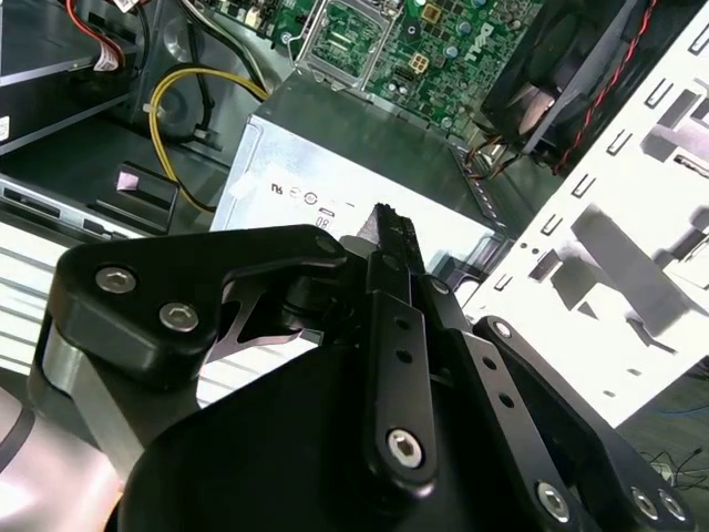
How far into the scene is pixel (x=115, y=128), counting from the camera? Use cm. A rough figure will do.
Around 34 cm.
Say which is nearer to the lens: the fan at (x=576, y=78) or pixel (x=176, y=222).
The fan at (x=576, y=78).
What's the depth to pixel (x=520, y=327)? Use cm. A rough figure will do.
Around 46 cm.
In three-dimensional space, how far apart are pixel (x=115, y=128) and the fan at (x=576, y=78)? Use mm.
Around 319 mm.
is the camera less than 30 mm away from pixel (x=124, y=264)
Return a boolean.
False
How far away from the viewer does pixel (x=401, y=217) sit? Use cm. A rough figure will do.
Around 16 cm.
